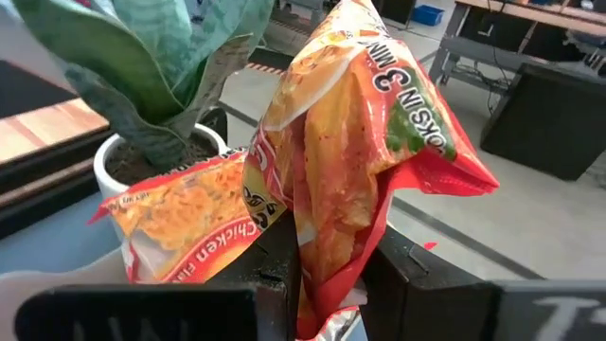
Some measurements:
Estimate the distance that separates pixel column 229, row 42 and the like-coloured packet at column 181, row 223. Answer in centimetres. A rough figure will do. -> About 10 centimetres.
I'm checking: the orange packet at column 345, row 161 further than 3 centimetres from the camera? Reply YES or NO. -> YES.
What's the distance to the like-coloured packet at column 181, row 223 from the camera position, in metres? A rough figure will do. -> About 0.18 metres.
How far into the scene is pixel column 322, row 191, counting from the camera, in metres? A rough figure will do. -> About 0.07 metres.
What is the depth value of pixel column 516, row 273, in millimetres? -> About 1400 millimetres.
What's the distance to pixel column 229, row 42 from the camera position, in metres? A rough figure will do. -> About 0.16 metres.
